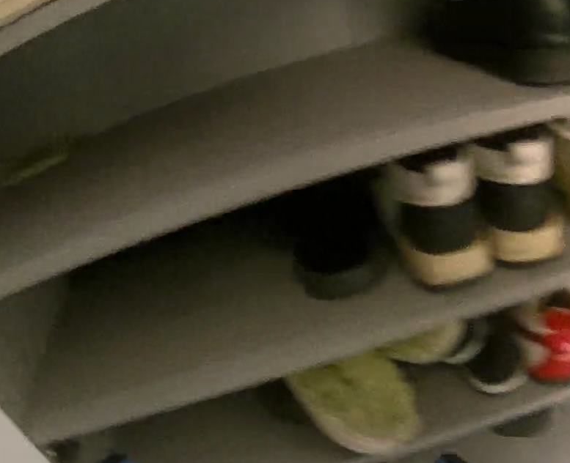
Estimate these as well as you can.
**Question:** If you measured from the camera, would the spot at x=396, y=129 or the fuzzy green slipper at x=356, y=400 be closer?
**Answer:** That would be the spot at x=396, y=129.

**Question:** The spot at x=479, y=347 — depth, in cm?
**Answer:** Looks like 58.1 centimetres.

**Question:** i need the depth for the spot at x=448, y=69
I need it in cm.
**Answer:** It's about 53.1 centimetres away.

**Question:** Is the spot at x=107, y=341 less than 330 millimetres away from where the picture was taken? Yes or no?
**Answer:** No.

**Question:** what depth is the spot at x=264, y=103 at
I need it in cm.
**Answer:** Close to 57.8 centimetres.

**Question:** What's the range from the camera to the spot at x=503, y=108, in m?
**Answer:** Close to 0.424 metres.

